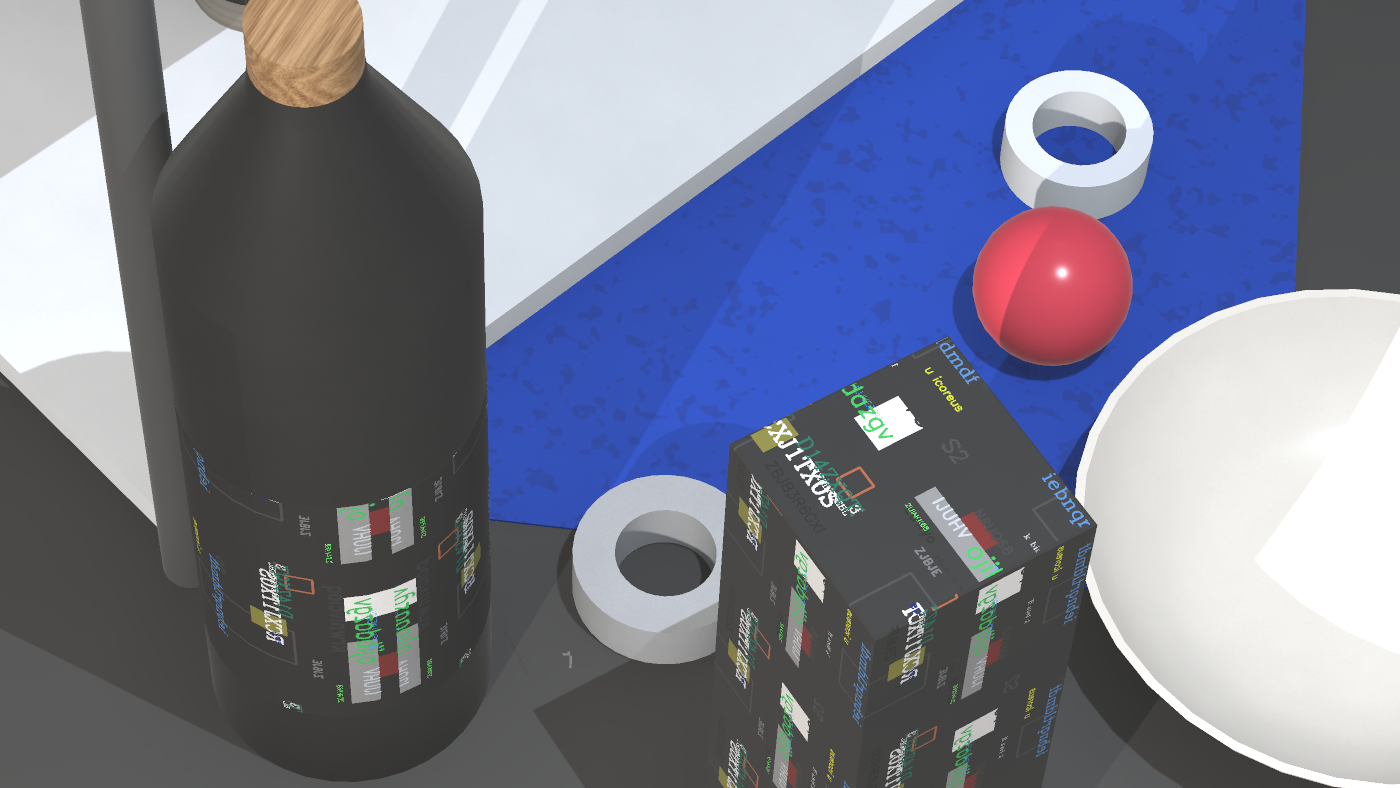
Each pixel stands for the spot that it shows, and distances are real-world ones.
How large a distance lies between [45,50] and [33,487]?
171 mm

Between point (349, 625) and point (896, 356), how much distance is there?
0.252 meters

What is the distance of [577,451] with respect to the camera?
50.99 inches

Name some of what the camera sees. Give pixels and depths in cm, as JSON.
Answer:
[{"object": "bottle", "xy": [331, 401], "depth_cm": 105.5}, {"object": "ball", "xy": [1052, 285], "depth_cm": 128.1}]

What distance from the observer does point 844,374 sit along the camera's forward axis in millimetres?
1316

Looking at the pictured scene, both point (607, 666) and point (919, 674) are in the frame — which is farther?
point (607, 666)

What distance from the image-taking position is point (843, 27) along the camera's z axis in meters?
1.384

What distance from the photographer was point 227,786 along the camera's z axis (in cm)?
122.2

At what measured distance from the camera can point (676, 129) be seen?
1356 millimetres

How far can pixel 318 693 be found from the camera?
118.1 cm

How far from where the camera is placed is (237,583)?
114.7 cm

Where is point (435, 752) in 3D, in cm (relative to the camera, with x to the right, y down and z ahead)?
(-8.2, 11.1, 122.9)

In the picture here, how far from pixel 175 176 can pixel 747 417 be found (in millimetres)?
308

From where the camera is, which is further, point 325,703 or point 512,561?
point 512,561

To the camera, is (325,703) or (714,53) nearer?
(325,703)

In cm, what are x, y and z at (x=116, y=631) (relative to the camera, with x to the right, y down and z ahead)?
(-18.3, 7.5, 125.2)

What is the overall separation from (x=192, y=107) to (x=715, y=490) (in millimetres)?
236

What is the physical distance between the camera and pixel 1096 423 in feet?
4.126
